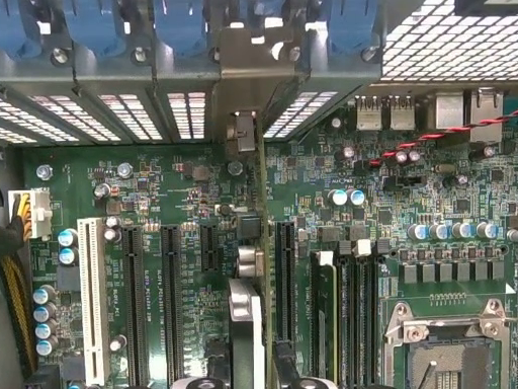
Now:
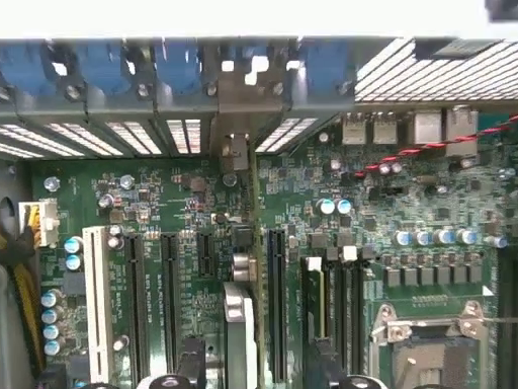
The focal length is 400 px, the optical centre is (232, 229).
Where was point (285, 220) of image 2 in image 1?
[294, 212]
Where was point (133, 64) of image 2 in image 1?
[128, 24]
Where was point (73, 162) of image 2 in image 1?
[67, 149]
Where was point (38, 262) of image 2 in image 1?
[30, 256]
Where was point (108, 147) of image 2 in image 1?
[104, 130]
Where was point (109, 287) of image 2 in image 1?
[106, 283]
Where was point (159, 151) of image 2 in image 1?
[159, 136]
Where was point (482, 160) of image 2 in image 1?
[504, 149]
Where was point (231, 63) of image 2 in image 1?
[241, 24]
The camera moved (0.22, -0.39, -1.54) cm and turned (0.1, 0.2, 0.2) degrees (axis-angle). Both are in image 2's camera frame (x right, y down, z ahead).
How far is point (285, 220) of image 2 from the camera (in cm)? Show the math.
Match in image 1: (294, 212)
Lens distortion: small
Corrected for the turn = (294, 212) rotated by (-0.1, -0.2, -0.2) degrees = (293, 212)
Disparity in x = 293 - 285 = 8 px, too small to triangulate
Depth by eye ≈ 23.5 cm
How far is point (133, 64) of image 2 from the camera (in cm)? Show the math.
Match in image 1: (128, 24)
Lens distortion: small
Corrected for the turn = (128, 24) rotated by (-0.1, -0.2, -0.2) degrees = (126, 25)
Disparity in y = 25 - 64 = -39 px
Pixels from centre = 25 - 229 = -204 px
Depth = (focal length · move down - pixels from centre · move ahead) / disparity = (400 · (-0.39) - (-204) · (-1.54)) / (-39) = (-156 - 314.16) / (-39) = -470.16 / (-39) = 12.1 cm
